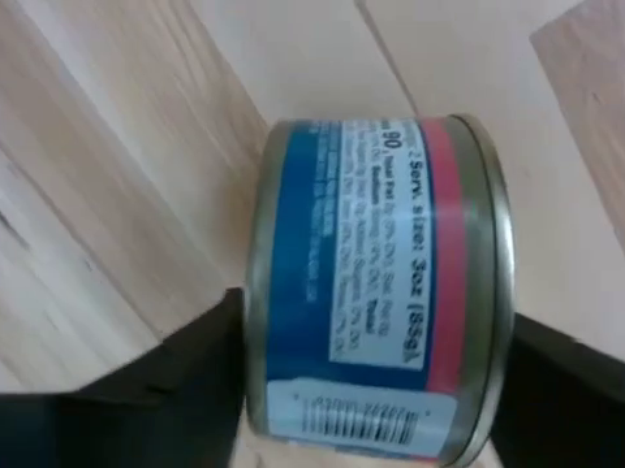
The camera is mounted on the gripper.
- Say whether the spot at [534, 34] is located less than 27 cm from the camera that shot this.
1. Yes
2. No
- 1
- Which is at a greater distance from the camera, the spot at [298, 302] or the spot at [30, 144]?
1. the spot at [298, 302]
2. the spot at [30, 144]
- 2
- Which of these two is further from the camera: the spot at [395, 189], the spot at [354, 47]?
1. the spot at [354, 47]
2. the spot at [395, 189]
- 1
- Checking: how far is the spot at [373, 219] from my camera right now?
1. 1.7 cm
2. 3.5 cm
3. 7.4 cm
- 3
